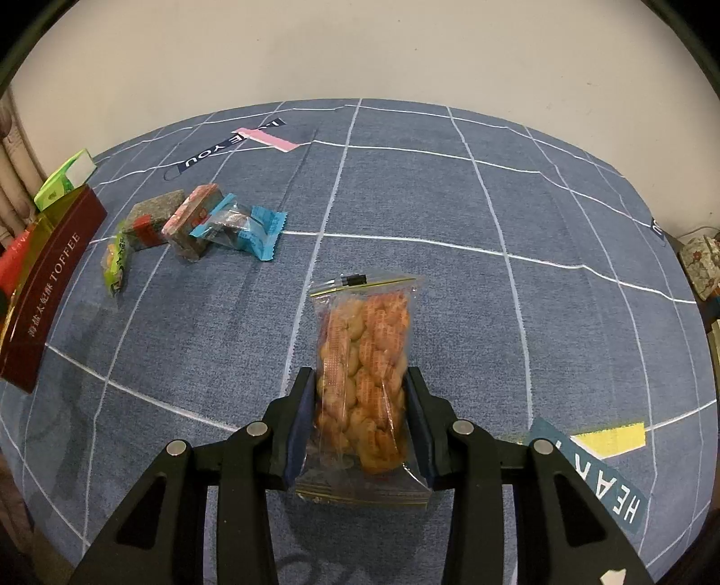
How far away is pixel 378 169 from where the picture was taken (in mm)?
219

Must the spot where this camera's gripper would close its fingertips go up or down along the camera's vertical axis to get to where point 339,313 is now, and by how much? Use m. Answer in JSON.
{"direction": "up", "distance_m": 0.033}

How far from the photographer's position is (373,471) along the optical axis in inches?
3.55

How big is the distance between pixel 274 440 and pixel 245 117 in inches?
16.48

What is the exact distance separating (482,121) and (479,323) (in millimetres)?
331

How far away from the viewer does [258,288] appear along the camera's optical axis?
15.7cm

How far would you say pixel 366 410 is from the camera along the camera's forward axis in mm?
98

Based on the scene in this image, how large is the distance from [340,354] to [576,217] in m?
0.261

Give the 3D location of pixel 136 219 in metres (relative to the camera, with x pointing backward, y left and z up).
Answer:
(-0.163, 0.181, 0.070)

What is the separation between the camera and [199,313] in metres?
0.149

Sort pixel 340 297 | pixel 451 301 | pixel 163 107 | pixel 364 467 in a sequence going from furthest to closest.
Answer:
1. pixel 163 107
2. pixel 451 301
3. pixel 340 297
4. pixel 364 467

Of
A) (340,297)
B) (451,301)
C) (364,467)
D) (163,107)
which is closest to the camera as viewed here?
(364,467)

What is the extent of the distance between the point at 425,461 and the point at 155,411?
0.141 m

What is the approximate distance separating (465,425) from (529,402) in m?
0.073

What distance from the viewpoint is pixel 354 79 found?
0.306m

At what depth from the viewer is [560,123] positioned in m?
0.284

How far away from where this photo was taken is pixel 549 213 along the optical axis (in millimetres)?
199

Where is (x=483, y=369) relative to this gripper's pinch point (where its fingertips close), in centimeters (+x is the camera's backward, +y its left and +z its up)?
(-0.2, -6.3, 0.4)

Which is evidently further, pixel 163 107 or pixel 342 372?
pixel 163 107

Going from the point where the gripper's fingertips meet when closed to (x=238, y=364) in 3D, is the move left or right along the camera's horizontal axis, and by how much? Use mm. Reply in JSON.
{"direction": "left", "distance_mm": 64}

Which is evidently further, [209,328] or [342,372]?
[209,328]

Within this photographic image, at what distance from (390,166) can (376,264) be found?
0.377ft

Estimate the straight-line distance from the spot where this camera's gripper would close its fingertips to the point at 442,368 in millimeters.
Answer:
41

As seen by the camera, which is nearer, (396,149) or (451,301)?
(451,301)

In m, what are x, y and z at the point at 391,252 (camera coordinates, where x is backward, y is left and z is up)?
(-0.171, -0.020, 0.033)

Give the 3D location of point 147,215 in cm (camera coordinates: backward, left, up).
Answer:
(-16.3, 16.8, 7.1)

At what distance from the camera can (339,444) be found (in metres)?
0.095
